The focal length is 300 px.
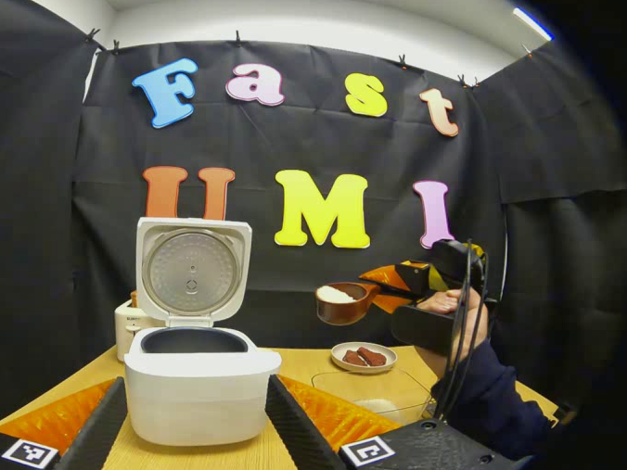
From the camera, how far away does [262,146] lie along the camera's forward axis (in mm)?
1002

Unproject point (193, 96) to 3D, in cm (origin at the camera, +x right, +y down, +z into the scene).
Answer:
(-40.0, -60.7, 94.7)

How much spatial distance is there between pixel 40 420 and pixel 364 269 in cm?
102.9

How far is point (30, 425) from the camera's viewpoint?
0.04 metres

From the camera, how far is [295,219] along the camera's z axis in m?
1.01

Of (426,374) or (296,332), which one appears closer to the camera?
(426,374)

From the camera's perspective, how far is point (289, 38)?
1074mm

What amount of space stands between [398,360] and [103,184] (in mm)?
1147

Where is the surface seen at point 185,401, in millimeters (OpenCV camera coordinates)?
(-142, 242, 293)

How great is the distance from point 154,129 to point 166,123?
0.05 meters

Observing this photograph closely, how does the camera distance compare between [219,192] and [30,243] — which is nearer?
[30,243]

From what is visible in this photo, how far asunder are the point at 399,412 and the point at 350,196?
78.6 cm

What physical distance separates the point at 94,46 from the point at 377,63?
4.029 feet

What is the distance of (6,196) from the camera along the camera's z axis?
0.47 metres

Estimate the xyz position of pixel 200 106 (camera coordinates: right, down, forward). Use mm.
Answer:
(-373, -556, 954)

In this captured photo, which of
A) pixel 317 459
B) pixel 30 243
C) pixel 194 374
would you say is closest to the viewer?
pixel 317 459

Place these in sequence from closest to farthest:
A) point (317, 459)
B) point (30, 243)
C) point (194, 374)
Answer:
point (317, 459), point (194, 374), point (30, 243)

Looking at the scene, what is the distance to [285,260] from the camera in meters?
0.98

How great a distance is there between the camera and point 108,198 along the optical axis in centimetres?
81.2

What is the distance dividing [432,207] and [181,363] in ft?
3.45

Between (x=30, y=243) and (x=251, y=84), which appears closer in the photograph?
(x=30, y=243)

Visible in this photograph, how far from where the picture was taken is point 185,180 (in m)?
0.93

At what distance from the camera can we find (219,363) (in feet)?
1.12
